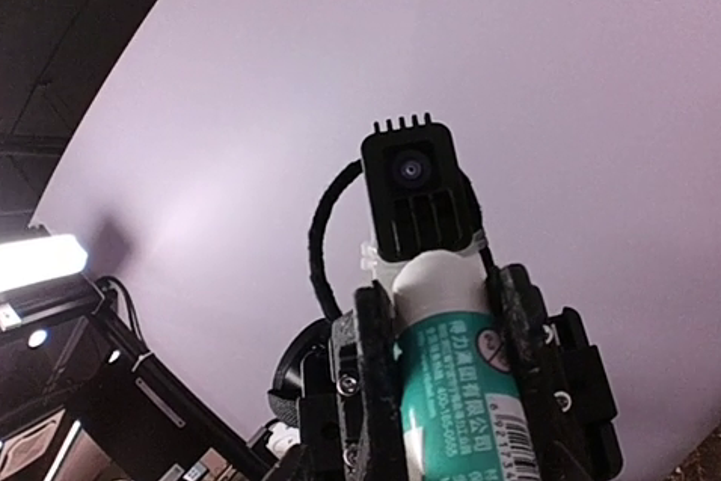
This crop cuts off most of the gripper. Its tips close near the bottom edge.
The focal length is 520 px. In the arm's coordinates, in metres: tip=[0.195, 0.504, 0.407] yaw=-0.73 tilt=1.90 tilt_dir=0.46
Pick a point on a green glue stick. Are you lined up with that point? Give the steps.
Green glue stick: pixel (466, 422)
Going straight down, the gripper lands at: (425, 466)
Gap right in the image ≈ 0.016 m
Gap up in the image ≈ -0.011 m (as if seen from straight overhead; perspective puts the point's pixel above the landing spot)
Image right, in the arm's axes = (cos(yaw), sin(yaw)) = (cos(-0.73), sin(-0.73)) = (0.745, -0.667)
Image up, in the arm's axes = (-sin(yaw), cos(yaw)) = (0.667, 0.745)
Move = gap right × image right + gap up × image up = 0.016 × (0.745, -0.667) + (-0.011) × (0.667, 0.745) = (0.005, -0.019) m
Target = tip + move = (0.195, 0.504) + (0.005, -0.019) = (0.200, 0.485) m
Length of the move = √(0.005² + (-0.019)²) = 0.01965 m
Lined up (within 0.02 m)? 0.01965 < 0.02, so yes
